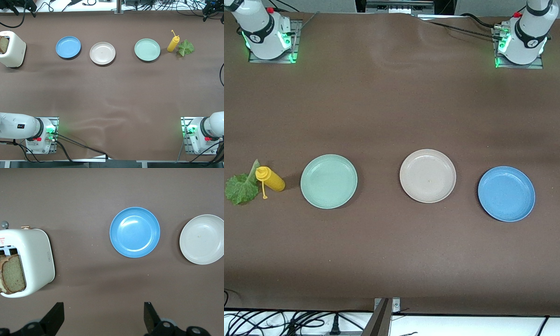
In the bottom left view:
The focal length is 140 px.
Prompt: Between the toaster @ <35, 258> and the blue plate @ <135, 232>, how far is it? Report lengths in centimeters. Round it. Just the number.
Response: 38

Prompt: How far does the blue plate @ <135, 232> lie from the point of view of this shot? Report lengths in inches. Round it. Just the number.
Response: 22

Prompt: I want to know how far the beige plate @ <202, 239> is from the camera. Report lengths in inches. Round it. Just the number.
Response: 22

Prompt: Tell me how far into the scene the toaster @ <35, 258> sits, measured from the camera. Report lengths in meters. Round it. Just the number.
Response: 0.45

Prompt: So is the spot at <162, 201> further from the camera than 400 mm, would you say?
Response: Yes.

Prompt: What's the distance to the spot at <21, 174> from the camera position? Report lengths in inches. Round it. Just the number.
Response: 21

